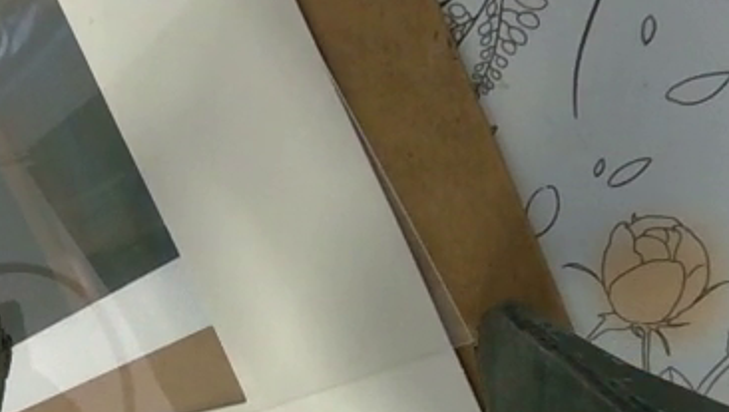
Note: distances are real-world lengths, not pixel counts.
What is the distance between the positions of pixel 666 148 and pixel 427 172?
1.49 inches

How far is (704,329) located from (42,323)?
14.5cm

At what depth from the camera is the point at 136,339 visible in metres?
0.193

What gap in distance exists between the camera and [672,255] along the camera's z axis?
0.466 ft

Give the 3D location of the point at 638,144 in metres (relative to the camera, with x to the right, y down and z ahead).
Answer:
(0.041, -0.009, 0.139)

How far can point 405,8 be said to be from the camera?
145mm

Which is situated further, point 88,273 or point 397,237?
point 88,273

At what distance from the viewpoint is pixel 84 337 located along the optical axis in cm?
19.9

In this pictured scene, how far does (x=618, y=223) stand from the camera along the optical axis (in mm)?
144

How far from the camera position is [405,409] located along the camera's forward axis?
0.169 metres

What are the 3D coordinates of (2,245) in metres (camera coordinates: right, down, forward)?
(-0.089, 0.010, 0.201)

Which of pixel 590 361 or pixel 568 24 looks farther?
pixel 568 24

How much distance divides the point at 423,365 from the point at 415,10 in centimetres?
6.5

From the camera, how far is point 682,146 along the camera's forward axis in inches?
5.38

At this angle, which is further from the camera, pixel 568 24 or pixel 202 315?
pixel 202 315

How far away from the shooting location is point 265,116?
0.530 feet

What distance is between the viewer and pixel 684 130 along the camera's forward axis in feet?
0.446

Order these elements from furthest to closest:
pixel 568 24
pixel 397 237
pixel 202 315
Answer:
1. pixel 202 315
2. pixel 397 237
3. pixel 568 24

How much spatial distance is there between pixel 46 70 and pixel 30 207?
0.034 m

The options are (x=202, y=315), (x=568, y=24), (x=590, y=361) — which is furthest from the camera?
(x=202, y=315)

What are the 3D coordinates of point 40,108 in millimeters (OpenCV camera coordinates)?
(-72, -22, 183)

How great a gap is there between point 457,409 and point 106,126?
0.299ft

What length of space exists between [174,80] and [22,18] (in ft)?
0.132
